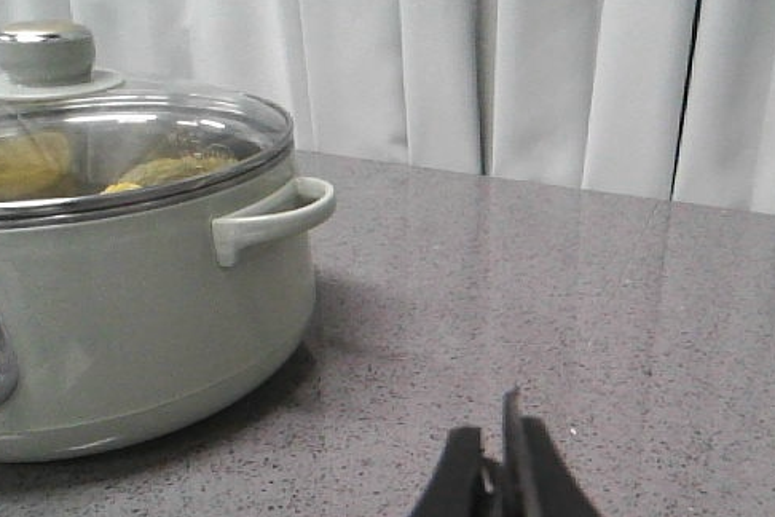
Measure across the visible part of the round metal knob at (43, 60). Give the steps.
Actual span ≈ 3.3 cm
Opposite edges: (43, 21), (43, 85)
Span in pixels = 85 − 21 = 64 px
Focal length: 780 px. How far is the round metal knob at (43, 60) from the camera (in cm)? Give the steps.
Distance from the camera = focal length × actual span ÷ span in pixels = 780 × 3.3 ÷ 64 = 40.2 cm
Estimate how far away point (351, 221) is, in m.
0.70
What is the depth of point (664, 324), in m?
0.54
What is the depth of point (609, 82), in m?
0.75
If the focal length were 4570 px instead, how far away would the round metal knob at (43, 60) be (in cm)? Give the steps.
Distance from the camera = focal length × actual span ÷ span in pixels = 4570 × 3.3 ÷ 64 = 235.6 cm
